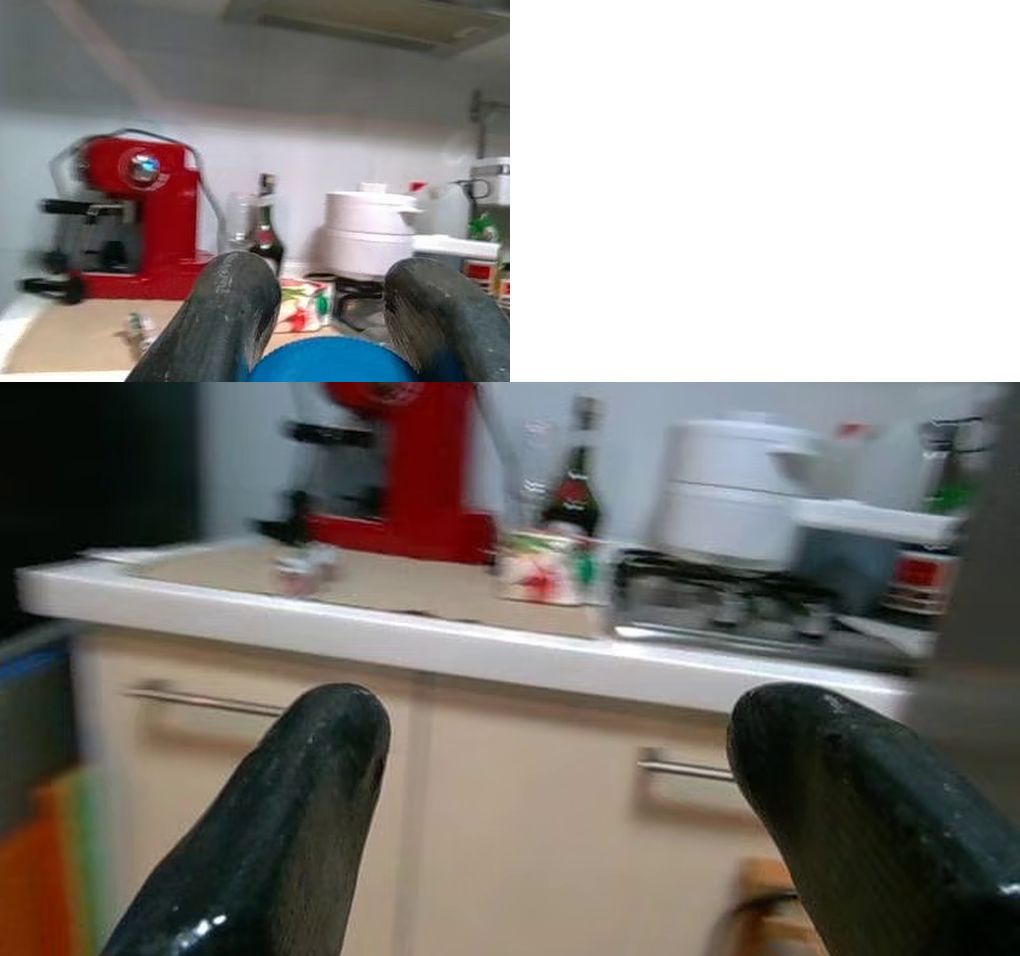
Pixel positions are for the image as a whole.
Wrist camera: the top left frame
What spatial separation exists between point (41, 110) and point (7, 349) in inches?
22.67

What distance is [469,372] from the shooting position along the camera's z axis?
6.0 cm

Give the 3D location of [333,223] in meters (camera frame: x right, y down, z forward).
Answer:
(0.158, 0.066, 0.976)

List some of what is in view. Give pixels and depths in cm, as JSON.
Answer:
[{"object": "white pot", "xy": [372, 226], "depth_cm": 92.5}, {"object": "red coffee machine", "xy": [145, 211], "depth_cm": 86.3}]

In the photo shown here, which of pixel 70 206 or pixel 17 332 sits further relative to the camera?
pixel 70 206

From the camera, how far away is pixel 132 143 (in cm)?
85.6

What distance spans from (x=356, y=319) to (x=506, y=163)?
0.60m

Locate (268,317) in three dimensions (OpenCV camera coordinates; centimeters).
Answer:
(0.2, 2.3, 9.0)

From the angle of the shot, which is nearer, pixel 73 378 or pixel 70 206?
pixel 73 378

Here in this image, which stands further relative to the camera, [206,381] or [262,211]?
[262,211]

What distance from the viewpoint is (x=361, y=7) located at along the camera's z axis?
959 mm

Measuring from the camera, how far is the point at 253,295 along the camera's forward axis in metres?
0.08

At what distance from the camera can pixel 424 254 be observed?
98.0cm

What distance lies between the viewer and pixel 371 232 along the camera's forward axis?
92.5cm

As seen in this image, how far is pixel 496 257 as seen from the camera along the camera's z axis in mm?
919

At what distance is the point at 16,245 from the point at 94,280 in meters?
0.26

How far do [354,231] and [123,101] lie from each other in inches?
21.35

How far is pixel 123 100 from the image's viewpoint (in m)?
1.05
